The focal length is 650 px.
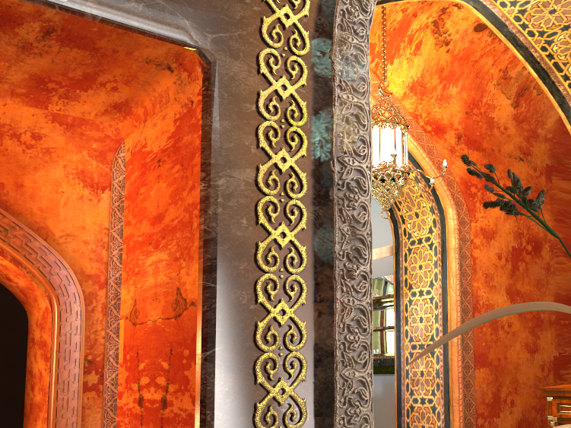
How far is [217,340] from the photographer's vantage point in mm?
2759

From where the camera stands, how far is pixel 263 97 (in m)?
3.07

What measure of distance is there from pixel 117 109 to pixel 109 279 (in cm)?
244

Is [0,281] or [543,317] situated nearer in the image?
[0,281]

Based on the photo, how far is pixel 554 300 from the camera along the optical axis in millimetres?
8585

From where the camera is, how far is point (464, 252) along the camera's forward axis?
309 inches

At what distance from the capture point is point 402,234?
8.63 m

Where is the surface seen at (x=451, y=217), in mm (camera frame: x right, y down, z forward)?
(2002, 19, 7818)

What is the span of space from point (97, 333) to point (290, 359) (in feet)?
10.5

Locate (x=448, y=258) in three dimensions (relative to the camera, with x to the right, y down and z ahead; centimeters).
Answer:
(197, 53, 776)

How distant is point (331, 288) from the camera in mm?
3065

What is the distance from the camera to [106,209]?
5.95 metres

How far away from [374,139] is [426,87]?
6.64 ft

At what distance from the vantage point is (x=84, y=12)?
2780mm

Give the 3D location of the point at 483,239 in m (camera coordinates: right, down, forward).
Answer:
(2.51, 0.31, 8.08)

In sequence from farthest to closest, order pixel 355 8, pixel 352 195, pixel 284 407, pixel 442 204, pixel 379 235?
pixel 379 235 → pixel 442 204 → pixel 355 8 → pixel 352 195 → pixel 284 407

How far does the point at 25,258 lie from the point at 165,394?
2928 millimetres

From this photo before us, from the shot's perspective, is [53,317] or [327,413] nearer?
[327,413]

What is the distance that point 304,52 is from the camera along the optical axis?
322cm

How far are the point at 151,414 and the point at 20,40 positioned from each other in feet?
5.49

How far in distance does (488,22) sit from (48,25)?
396 cm

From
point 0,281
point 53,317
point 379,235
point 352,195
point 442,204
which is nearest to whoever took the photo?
point 352,195

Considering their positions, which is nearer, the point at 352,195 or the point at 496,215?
the point at 352,195
